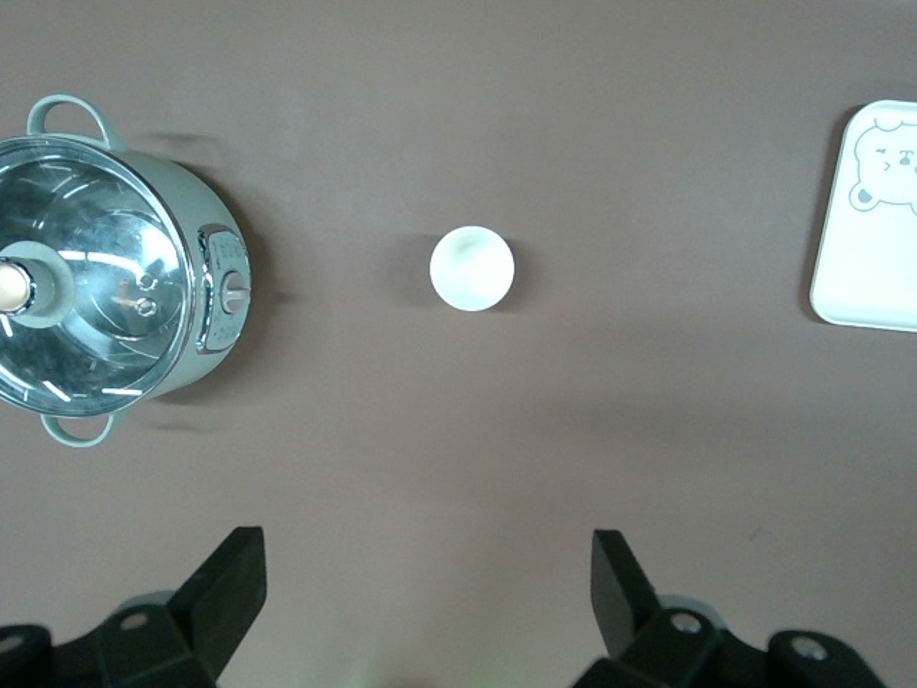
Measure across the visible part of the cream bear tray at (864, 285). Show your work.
Physical span ≈ 21.5 cm
Edges: (863, 109), (863, 326)
Span in the image = 326 - 109 = 217 px
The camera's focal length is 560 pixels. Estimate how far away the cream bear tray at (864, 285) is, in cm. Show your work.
Depth = focal length * physical span / span in the image = 560 * 21.5 / 217 = 55.5 cm
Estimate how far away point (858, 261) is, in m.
0.56
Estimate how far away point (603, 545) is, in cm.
14.3
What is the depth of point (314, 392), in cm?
62.2
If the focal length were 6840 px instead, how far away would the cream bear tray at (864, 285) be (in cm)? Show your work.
Depth = focal length * physical span / span in the image = 6840 * 21.5 / 217 = 677.7 cm
